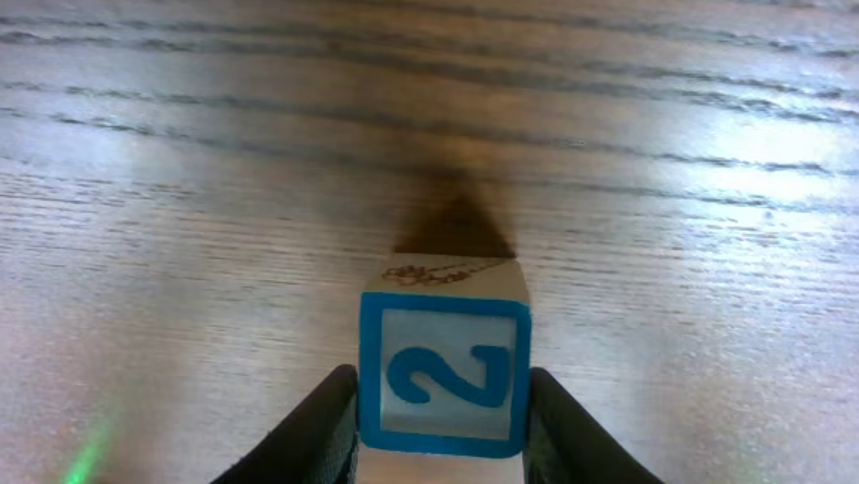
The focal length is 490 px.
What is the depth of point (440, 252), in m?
0.112
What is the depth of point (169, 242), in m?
0.118
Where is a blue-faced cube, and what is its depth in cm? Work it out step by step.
Location: (445, 303)
Opposite edges: (361, 351), (529, 359)
Span in the image = sqrt((529 - 361)^2 + (359 - 351)^2) = 168 px
True span: about 2.9 cm
Distance from the camera = focal length * true span / span in the image = 490 * 2.9 / 168 = 8.5 cm
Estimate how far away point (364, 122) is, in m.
0.090
